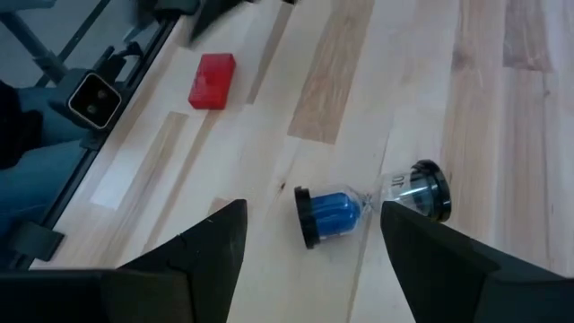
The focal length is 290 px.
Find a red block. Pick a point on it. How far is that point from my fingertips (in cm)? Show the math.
Where the fingertips would meet: pixel (315, 211), depth ≈ 10.9 cm
Red block: pixel (213, 74), depth ≈ 29.5 cm
Ahead = object depth - fingertip depth = 29.5 - 10.9 = 18.6 cm
Right of the fingertips ≈ -8.5 cm
Down from the fingertips ≈ -10.7 cm
Total distance = √(ahead² + right² + down²) = √(18.6² + (-8.5)² + (-10.7)²) = 23.1 cm
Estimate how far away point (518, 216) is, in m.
0.214
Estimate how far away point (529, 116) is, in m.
0.245
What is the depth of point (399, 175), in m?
0.214
